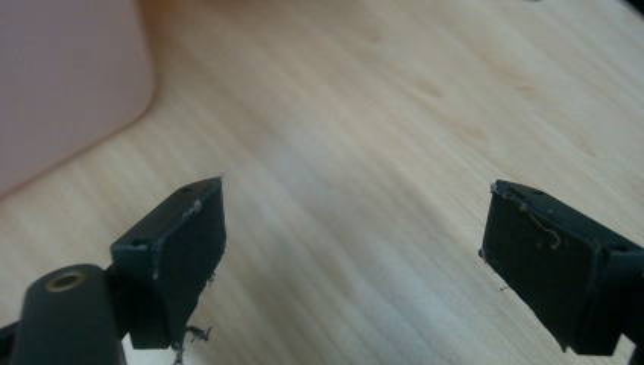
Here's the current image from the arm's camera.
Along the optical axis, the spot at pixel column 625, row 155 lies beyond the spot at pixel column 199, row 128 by 7 cm.
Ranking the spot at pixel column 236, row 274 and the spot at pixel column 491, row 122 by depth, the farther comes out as the spot at pixel column 491, row 122.
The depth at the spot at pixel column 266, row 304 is 13 cm.
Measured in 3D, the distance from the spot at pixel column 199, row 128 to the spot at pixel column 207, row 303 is 8 cm.
